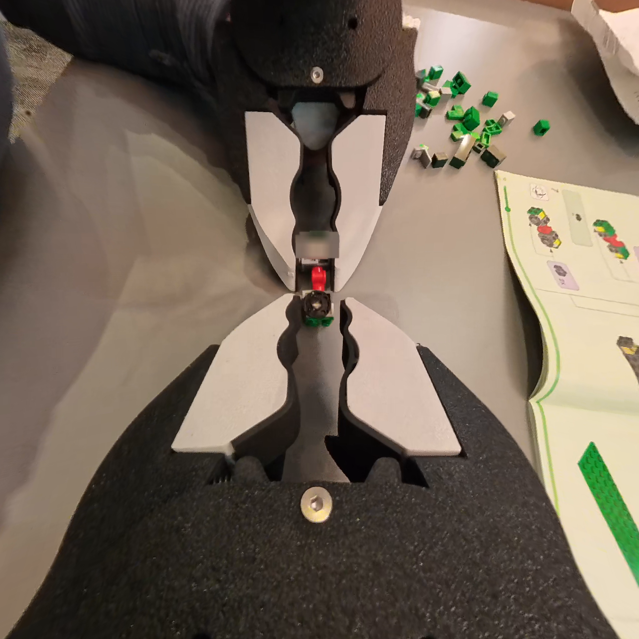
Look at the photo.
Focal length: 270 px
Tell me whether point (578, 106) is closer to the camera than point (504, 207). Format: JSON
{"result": false}
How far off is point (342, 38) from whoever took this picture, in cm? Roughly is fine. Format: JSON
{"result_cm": 12}
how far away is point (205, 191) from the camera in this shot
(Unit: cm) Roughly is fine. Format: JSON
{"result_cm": 19}
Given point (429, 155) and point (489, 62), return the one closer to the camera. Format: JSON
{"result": "point (429, 155)"}
